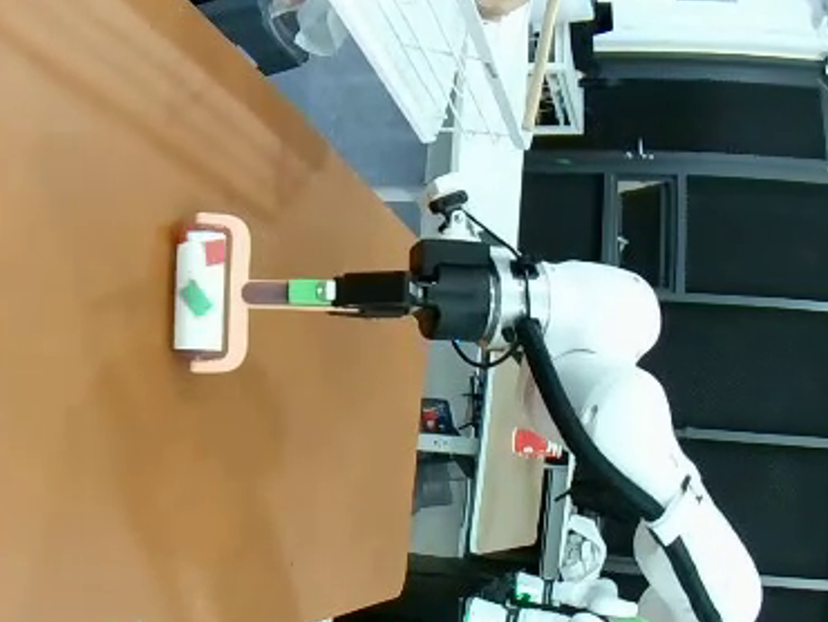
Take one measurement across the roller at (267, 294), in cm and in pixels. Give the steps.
Real span ≈ 13.1 cm
Edge pixels: (176, 292), (333, 296)
Span in pixels = √((333 - 176)² + (296 - 292)²) = 157 px
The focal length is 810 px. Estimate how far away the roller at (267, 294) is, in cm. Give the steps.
Distance = focal length · real span / span in pixels = 810 · 13.1 / 157 = 67.6 cm
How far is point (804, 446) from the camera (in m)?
3.067
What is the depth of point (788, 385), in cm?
309.9
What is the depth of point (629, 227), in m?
3.367
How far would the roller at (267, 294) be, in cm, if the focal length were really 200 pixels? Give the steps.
Distance = focal length · real span / span in pixels = 200 · 13.1 / 157 = 16.7 cm
